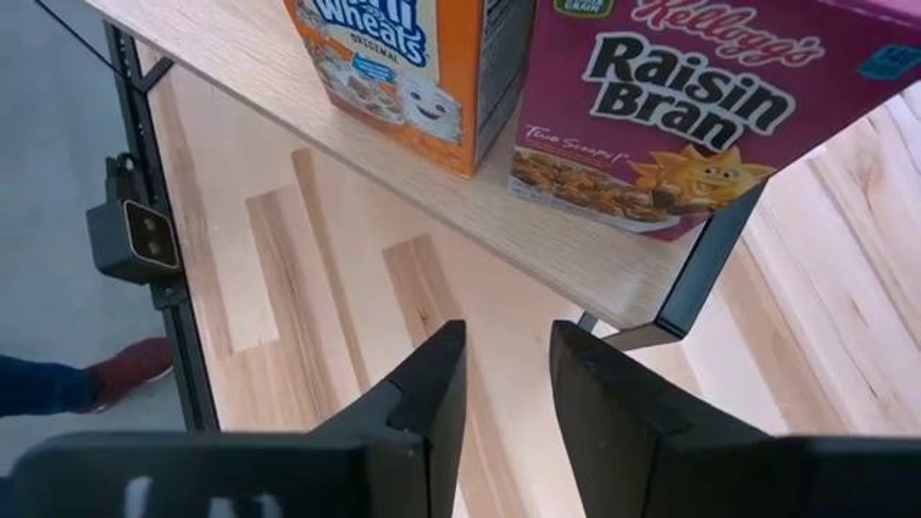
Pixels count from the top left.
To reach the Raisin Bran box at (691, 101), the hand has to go right.
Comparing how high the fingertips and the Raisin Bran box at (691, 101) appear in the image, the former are lower.
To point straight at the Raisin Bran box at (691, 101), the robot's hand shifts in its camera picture up.
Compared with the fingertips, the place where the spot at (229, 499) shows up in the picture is lower.
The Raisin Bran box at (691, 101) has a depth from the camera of 0.109 m.
